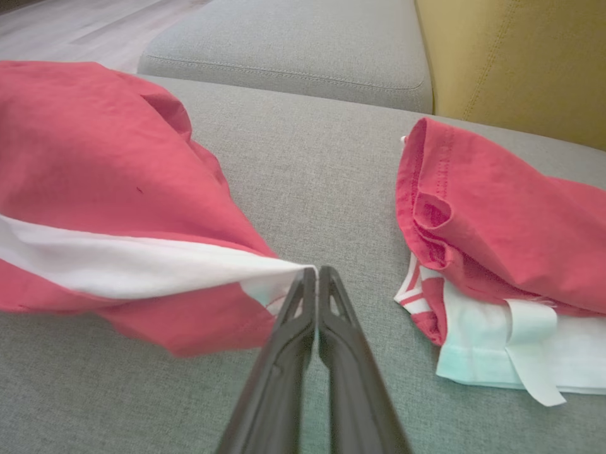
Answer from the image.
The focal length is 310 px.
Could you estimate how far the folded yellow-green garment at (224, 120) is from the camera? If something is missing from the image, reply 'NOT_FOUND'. NOT_FOUND
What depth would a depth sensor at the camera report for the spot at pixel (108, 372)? About 6.3 inches
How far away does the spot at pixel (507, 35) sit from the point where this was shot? About 16.2 inches
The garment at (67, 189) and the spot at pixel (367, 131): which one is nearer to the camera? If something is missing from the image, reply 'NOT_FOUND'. The garment at (67, 189)
